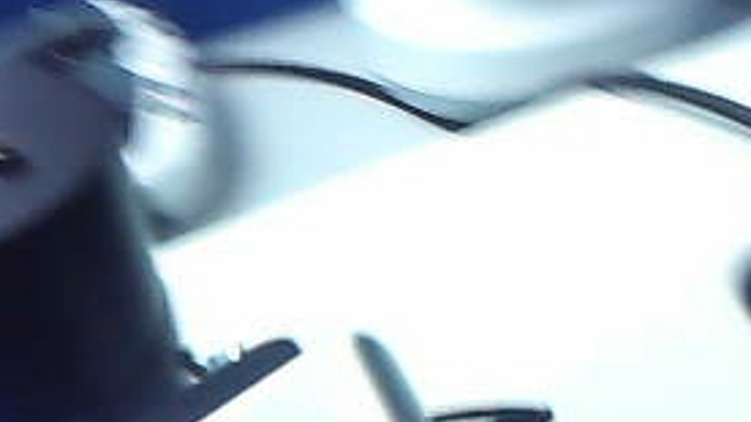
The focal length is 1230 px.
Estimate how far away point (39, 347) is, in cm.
20.5
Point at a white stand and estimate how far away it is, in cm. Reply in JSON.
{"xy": [461, 34], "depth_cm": 63.4}
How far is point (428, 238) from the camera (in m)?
0.497
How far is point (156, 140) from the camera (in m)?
0.597
